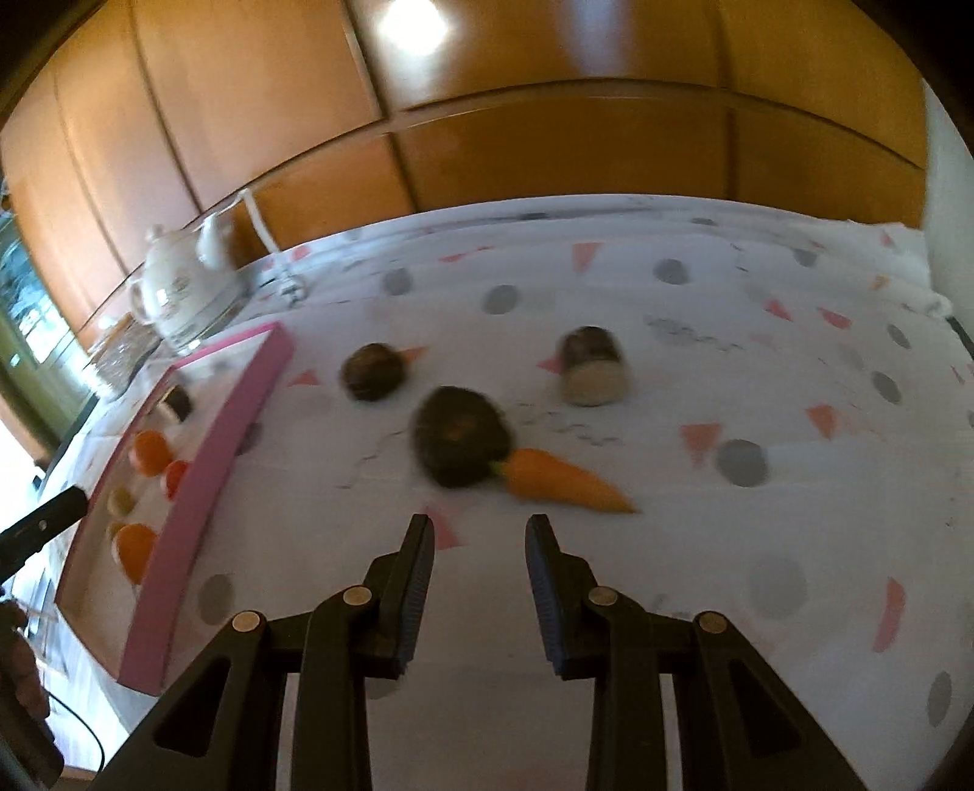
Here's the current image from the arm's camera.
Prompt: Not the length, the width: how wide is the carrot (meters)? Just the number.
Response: 0.017

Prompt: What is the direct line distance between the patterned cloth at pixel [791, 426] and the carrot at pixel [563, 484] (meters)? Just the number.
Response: 0.134

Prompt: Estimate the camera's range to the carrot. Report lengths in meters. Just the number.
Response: 0.151

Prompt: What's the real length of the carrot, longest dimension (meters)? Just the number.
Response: 0.053

